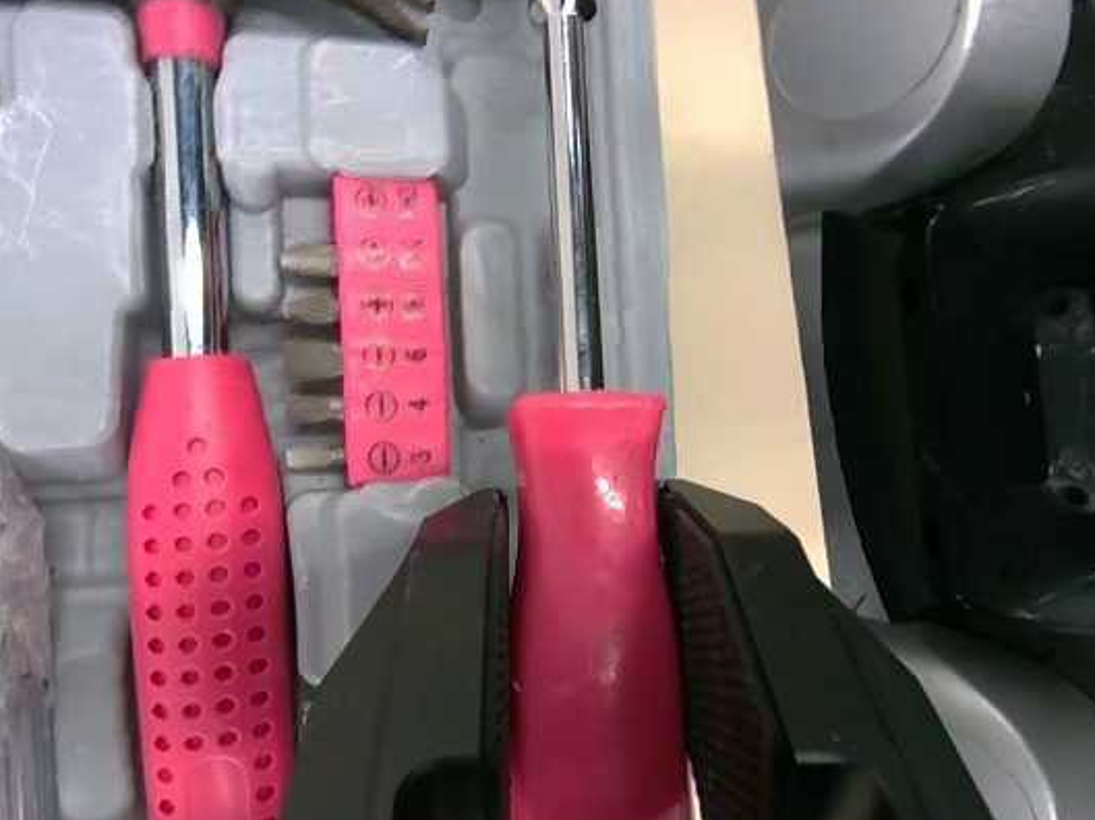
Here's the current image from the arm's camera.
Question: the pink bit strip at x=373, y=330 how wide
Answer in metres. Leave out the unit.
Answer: 0.016

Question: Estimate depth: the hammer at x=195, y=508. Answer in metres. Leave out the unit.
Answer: 0.113

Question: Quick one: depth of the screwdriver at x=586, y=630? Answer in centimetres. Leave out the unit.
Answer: 8.5

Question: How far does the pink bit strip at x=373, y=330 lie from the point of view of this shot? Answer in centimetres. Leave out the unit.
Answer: 12.1

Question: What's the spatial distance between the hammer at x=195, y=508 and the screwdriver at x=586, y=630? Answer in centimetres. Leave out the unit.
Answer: 6.1

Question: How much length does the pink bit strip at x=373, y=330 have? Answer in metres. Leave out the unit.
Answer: 0.047

